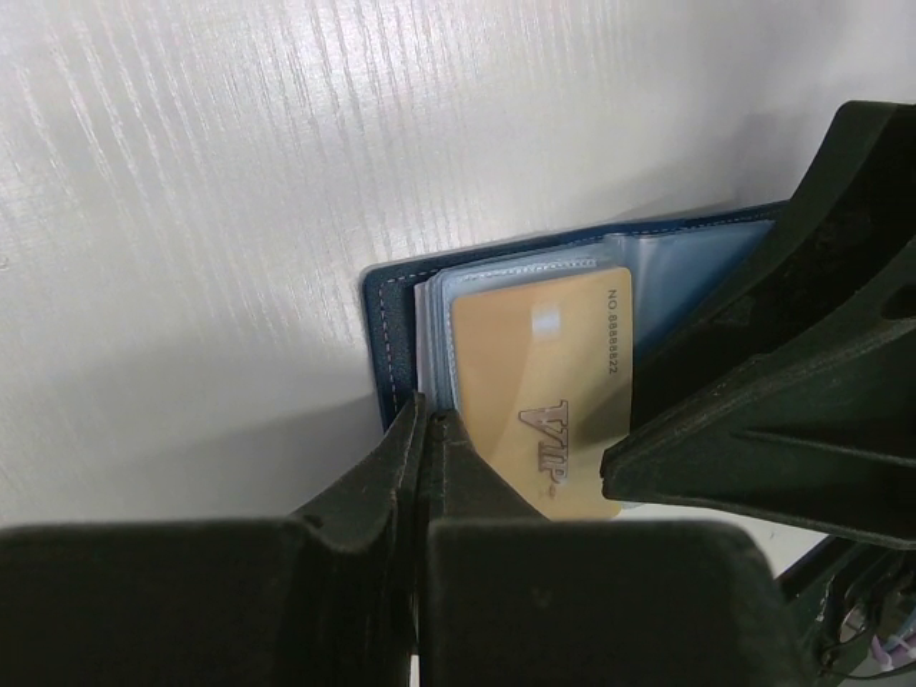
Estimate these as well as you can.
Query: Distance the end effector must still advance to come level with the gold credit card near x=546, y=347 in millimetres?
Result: 16 mm
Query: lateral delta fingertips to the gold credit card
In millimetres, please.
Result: 29 mm right
